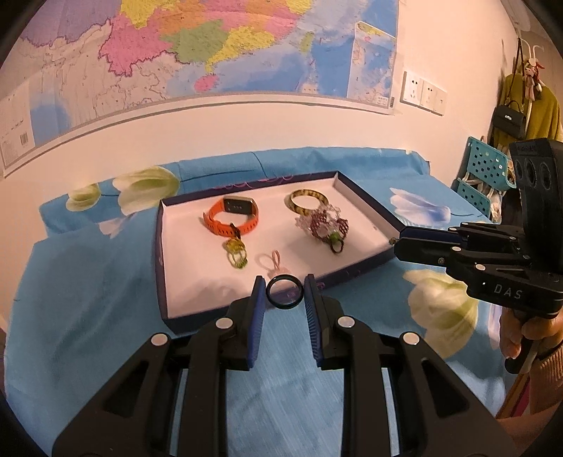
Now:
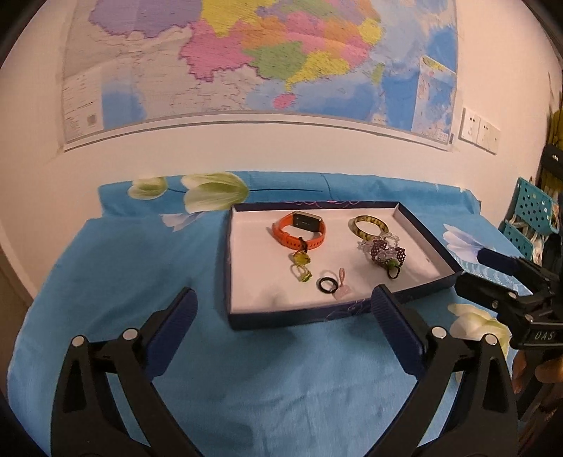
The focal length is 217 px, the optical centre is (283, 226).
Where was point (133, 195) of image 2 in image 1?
[71, 208]
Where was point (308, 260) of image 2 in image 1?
[242, 246]
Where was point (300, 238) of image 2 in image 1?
[231, 224]
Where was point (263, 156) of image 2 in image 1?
[189, 144]
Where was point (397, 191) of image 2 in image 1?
[336, 160]
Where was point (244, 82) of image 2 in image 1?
[163, 70]
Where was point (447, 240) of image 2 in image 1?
[395, 204]
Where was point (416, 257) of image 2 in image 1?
[361, 227]
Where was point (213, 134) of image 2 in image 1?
[137, 130]
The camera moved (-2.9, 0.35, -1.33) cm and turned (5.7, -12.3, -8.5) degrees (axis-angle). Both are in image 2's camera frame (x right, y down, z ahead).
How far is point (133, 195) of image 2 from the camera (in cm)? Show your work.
Match in image 1: (71, 208)
Lens distortion: too large to triangulate
Depth by eye ≈ 34.9 cm
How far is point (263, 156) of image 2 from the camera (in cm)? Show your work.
Match in image 1: (189, 144)
Lens distortion: too large to triangulate
Depth by eye ≈ 37.9 cm
